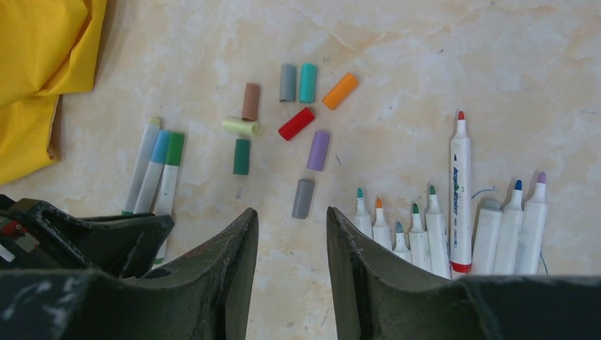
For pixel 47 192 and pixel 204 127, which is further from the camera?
pixel 47 192

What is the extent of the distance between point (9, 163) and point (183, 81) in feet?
0.702

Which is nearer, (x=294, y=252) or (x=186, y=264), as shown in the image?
(x=186, y=264)

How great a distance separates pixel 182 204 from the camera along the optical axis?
0.282 metres

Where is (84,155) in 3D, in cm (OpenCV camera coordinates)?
(-22.7, -1.7, 31.8)

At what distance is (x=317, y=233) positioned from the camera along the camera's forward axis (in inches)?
9.64

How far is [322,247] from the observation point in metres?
0.243

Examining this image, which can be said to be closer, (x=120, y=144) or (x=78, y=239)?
(x=78, y=239)

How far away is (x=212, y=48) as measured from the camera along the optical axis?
0.280 meters

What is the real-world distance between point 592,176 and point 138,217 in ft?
1.106

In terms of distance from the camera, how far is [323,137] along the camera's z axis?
240mm

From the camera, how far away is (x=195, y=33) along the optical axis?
286 mm

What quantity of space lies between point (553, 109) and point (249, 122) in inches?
8.63

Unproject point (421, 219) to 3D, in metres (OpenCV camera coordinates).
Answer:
(0.088, 0.034, 0.223)

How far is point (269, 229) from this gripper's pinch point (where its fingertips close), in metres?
0.113

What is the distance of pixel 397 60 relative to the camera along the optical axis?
0.766ft

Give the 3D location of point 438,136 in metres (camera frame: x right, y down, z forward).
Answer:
(0.101, -0.026, 0.223)

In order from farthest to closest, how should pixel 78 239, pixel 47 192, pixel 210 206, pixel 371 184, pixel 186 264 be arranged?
pixel 47 192
pixel 210 206
pixel 371 184
pixel 78 239
pixel 186 264

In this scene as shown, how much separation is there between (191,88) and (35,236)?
0.168 metres

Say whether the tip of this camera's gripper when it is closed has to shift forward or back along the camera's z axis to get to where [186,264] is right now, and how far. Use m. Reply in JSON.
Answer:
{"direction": "back", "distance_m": 0.069}

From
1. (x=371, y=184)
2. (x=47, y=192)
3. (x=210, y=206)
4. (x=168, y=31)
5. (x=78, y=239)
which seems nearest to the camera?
(x=78, y=239)

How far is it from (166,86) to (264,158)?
12.6 cm

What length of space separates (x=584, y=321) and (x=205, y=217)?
269mm

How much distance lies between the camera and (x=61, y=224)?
176mm

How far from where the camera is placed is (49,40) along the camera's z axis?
282 millimetres

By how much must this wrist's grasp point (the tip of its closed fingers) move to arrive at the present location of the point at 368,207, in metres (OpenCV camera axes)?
(0.056, 0.007, 0.086)

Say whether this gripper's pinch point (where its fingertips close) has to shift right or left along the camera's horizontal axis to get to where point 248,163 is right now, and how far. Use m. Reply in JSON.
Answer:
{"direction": "left", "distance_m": 0.041}
